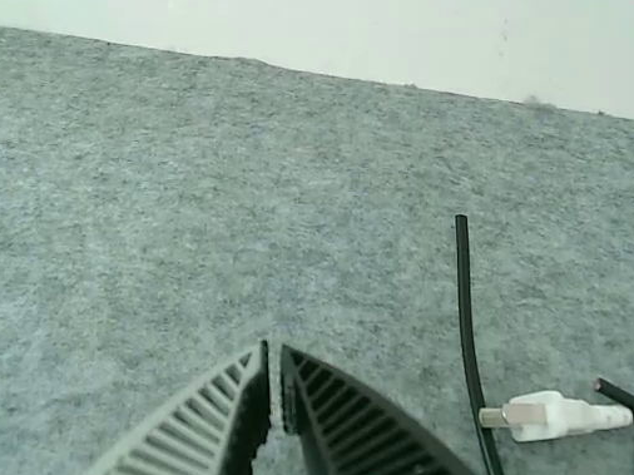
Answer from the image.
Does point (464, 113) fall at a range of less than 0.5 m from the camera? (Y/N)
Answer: Y
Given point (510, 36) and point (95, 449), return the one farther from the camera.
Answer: Point (510, 36)
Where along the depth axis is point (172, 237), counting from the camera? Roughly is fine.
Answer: 0.25 m
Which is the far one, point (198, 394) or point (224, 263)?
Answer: Point (224, 263)
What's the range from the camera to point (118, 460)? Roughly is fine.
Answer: 0.09 m
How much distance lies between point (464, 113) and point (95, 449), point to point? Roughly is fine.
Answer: 0.28 m
